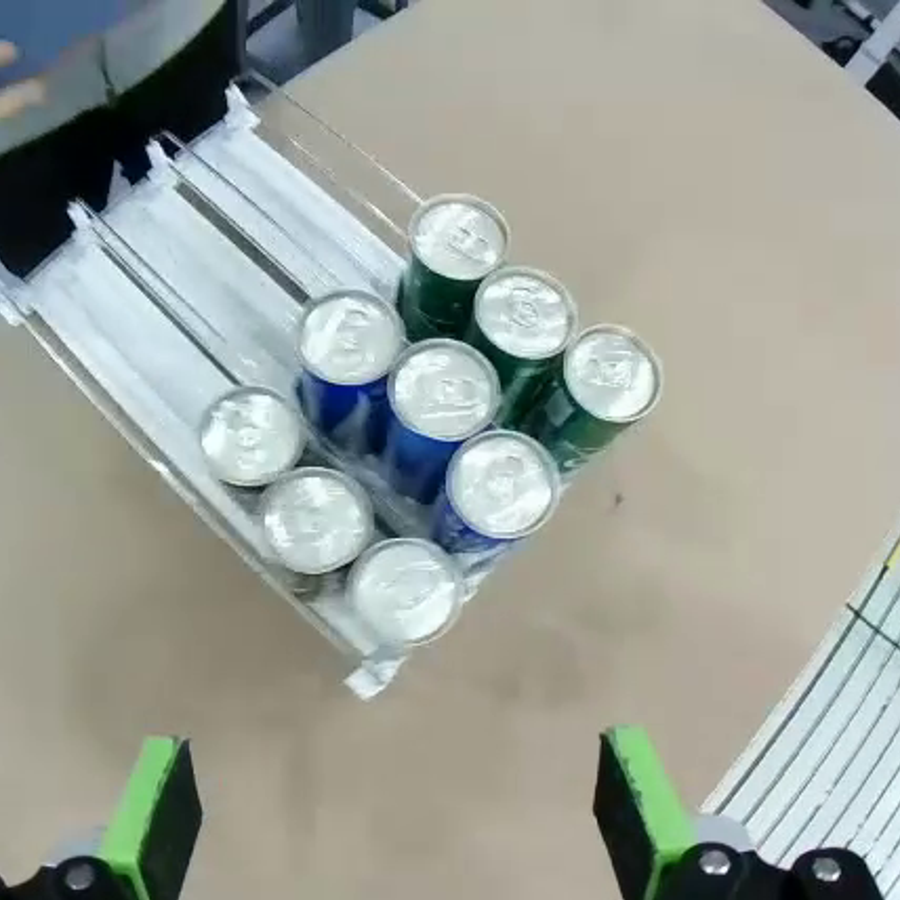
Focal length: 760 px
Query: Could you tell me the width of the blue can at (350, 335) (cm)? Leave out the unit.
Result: 4.1
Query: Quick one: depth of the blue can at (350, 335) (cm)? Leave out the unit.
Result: 35.7
